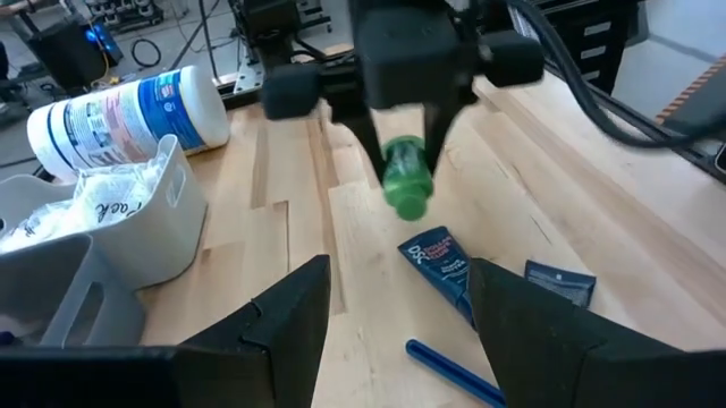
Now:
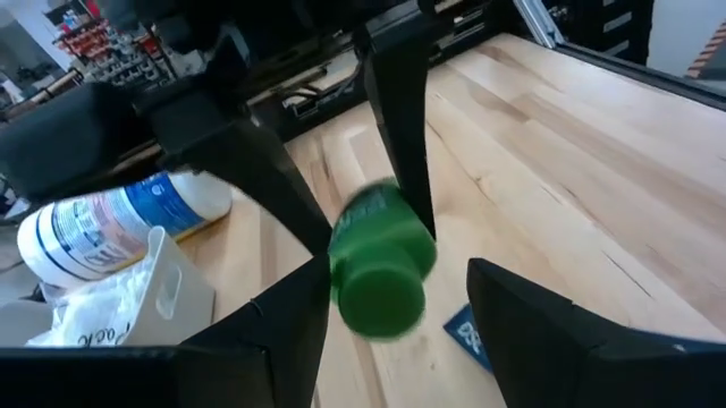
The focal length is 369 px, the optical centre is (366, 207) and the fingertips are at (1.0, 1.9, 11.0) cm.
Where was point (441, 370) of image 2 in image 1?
[390, 275]
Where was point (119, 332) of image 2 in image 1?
[131, 208]
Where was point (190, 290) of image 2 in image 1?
[189, 193]
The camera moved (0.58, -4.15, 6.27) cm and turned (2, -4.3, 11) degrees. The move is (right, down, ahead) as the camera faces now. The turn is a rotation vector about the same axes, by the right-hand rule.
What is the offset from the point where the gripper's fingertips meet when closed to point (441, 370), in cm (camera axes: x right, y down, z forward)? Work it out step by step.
In image 1: (390, 275)
Lens distortion: small
Corrected for the turn = (390, 275) rotated by (-2, 4.3, -11) degrees = (432, 280)
Disparity in y = 280 - 370 = -90 px
Pixels from centre = 280 - 207 = 73 px
Depth = (focal length * move down - pixels from centre * move ahead) / disparity = (369 * (-4.15) - 73 * 6.27) / (-90) = (-1531.35 - 457.71) / (-90) = -1989.06 / (-90) = 22.1 cm
Right of the camera = (x - centre x) * depth / focal length = (441 - 366) * 22.1 / 369 = 4.5 cm
Down from the camera = (y - centre y) * depth / focal length = (370 - 207) * 22.1 / 369 = 9.8 cm
Offset = (right, down, depth) - fingertips = (4.5, 9.8, 22.1) - (1.0, 1.9, 11.0) = (3.5, 7.9, 11.1) cm
Would closing now pinch that exact spot? no
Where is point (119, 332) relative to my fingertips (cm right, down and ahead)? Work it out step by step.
In image 1: (131, 208)
Lens distortion: small
Corrected for the turn = (131, 208) rotated by (-2, 4.3, -11) degrees = (173, 261)
Disparity in y = 261 - 332 = -71 px
Pixels from centre = 261 - 207 = 54 px
Depth = (focal length * move down - pixels from centre * move ahead) / disparity = (369 * (-4.15) - 54 * 6.27) / (-71) = (-1531.35 - 338.58) / (-71) = -1869.93 / (-71) = 26.3 cm
Right of the camera ≈ -17.8 cm
Down from the camera ≈ 9.0 cm
Offset = (right, down, depth) - fingertips = (-17.8, 9.0, 26.3) - (1.0, 1.9, 11.0) = (-18.8, 7.1, 15.3) cm
Would closing now pinch that exact spot? no
